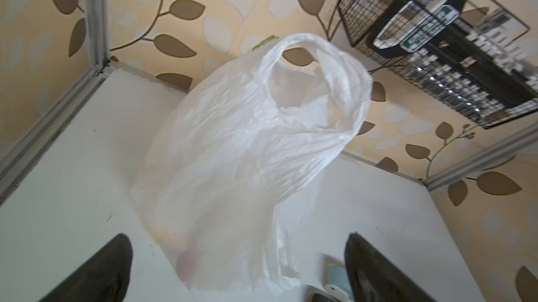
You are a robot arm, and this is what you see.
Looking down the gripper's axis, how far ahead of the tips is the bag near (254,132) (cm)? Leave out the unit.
14.6
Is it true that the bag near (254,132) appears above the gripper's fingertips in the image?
yes
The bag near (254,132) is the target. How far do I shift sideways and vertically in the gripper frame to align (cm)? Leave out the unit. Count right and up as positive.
(1.9, -2.8)
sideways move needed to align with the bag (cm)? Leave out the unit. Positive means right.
1.9
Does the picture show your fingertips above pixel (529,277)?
yes
